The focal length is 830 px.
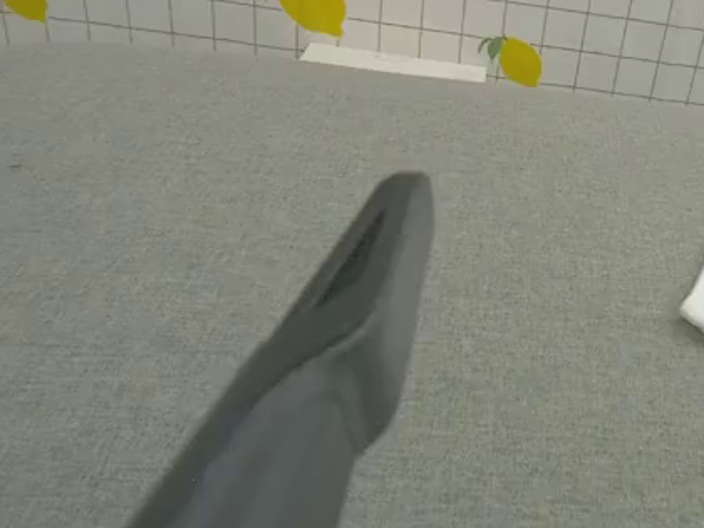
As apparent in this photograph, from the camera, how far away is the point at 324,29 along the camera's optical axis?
3.294 feet

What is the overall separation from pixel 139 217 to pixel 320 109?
0.12 metres

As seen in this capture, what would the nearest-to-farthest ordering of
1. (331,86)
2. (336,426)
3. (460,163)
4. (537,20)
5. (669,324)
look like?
(336,426), (669,324), (460,163), (331,86), (537,20)

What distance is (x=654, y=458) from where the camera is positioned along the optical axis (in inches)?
10.15

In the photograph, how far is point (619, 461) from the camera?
25.8 cm

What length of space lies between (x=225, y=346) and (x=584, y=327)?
0.13 metres

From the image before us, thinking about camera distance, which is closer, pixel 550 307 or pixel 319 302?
pixel 319 302

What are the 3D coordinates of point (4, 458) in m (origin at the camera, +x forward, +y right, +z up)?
(0.276, -0.097, -0.054)

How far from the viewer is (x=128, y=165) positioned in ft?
1.31

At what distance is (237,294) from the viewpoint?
1.063ft

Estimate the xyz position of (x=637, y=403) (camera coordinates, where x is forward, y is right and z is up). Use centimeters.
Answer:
(27.5, 9.6, -4.8)

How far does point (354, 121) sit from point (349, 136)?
1.9 cm

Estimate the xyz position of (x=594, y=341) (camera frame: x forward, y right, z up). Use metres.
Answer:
(0.297, 0.088, -0.029)

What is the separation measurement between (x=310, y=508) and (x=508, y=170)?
0.33 m

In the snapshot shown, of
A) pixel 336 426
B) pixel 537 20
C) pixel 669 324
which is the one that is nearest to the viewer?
pixel 336 426

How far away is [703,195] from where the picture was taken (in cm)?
37.1

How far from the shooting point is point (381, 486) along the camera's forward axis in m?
0.26

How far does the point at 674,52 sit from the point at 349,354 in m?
0.97

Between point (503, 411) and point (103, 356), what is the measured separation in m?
0.13

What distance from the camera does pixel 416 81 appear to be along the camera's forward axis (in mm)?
470

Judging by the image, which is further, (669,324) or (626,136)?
(626,136)

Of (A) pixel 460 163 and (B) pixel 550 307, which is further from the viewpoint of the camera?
(A) pixel 460 163

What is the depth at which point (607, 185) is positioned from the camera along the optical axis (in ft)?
1.24
